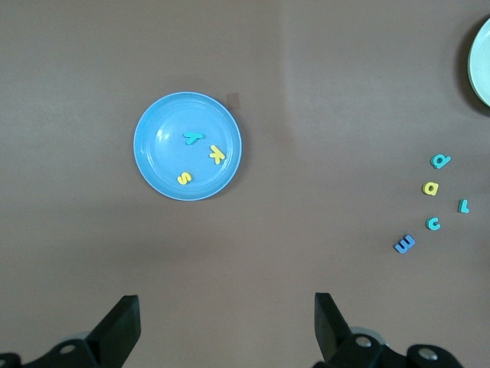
Q: Side of the blue plate near <157, 180> with respect to the end effector: left or right?
A: left
Q: What vertical correction in the tool frame aligns the tool tip with the blue plate near <157, 180>?
A: up by 4.0 cm
